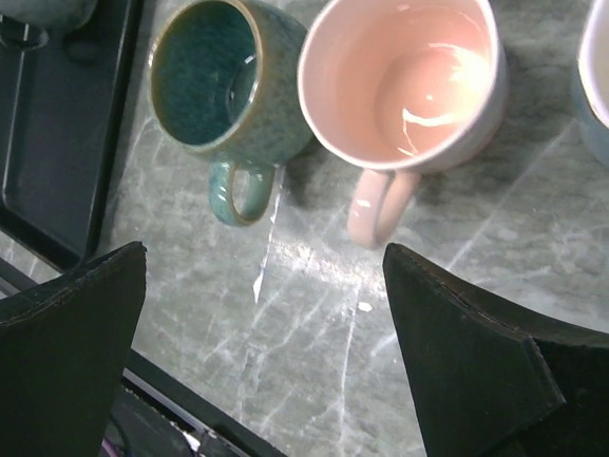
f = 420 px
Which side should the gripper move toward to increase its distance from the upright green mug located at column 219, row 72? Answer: Right.
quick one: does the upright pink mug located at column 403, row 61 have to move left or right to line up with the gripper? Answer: Left.
